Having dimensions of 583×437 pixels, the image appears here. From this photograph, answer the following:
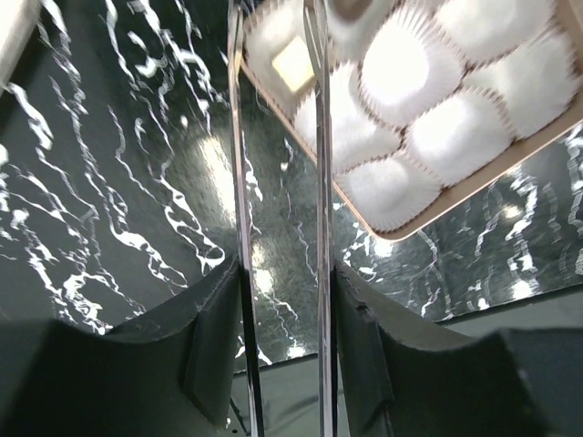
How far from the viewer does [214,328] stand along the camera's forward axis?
0.313ft

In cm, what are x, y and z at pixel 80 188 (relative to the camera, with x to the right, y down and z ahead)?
(-18.8, -2.9, 31.2)

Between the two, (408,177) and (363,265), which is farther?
(363,265)

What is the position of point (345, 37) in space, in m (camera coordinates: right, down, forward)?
(0.038, -0.131, 0.251)

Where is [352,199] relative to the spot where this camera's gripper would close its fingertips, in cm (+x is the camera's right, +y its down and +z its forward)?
(5.4, -3.8, 15.9)

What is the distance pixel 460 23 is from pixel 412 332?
251 mm

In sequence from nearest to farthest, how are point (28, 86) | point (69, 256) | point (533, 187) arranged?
point (28, 86), point (533, 187), point (69, 256)

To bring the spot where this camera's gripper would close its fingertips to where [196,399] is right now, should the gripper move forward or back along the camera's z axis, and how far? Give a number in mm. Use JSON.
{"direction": "back", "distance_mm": 71}

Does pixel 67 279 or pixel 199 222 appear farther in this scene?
pixel 67 279

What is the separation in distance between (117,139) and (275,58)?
150 mm

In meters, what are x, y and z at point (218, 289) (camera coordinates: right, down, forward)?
(-0.022, 0.020, 0.105)

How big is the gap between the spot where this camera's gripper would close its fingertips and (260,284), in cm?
20.0

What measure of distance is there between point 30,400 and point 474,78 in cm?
29.5

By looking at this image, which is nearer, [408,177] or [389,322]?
[389,322]

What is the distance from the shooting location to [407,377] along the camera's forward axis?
0.058 meters

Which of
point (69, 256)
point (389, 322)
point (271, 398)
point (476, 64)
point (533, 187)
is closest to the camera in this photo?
point (389, 322)

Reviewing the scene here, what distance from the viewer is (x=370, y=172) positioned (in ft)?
0.978

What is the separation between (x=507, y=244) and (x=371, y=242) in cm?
12.7

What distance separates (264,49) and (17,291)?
0.333 m

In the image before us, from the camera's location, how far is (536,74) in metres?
0.258

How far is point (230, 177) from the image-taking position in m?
0.307

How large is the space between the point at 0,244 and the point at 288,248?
272 millimetres

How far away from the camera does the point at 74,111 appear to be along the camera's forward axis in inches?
11.42

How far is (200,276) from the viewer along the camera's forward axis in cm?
34.1

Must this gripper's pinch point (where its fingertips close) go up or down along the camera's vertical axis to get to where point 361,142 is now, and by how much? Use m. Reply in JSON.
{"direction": "up", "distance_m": 0.080}

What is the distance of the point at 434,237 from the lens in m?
0.324

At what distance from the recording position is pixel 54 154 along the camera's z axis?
0.302m
